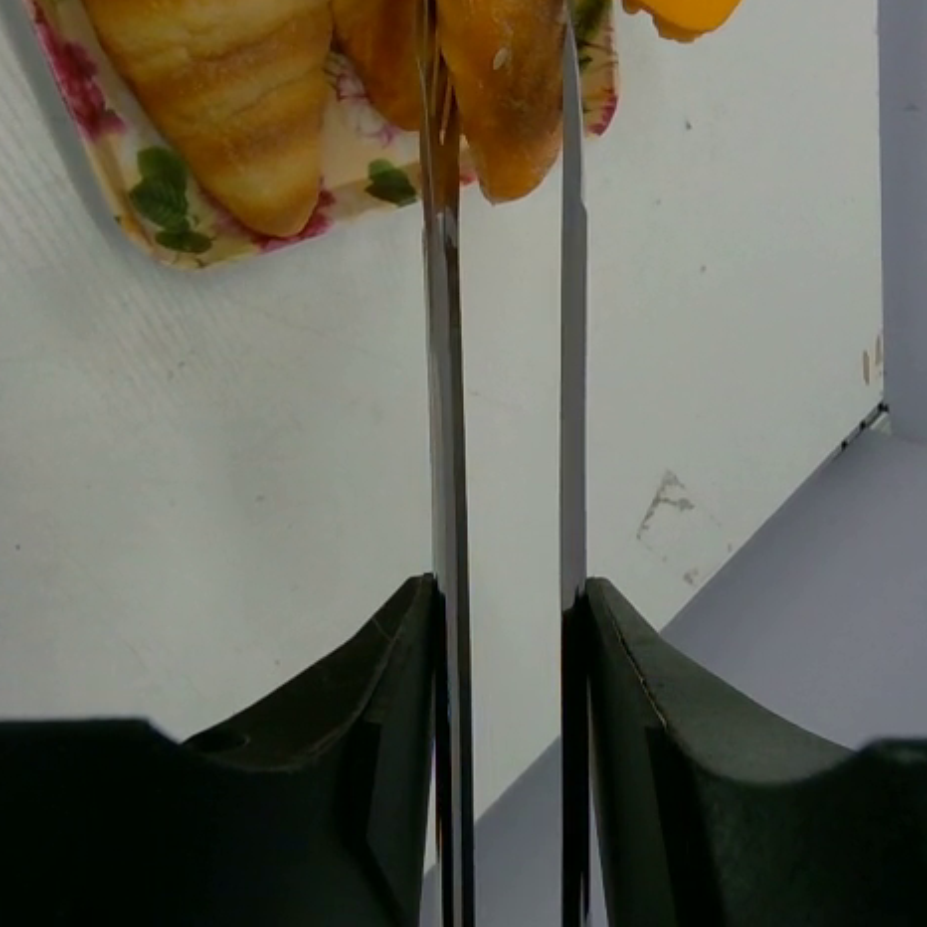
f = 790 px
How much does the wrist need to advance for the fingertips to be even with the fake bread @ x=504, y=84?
80 millimeters
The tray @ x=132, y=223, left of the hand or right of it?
Left
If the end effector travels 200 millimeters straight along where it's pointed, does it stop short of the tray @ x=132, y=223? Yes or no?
No
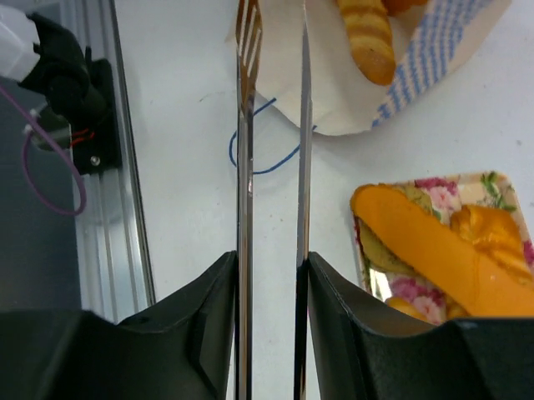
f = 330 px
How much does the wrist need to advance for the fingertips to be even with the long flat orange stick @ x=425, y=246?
114 millimeters
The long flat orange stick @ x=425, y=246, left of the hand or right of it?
Right
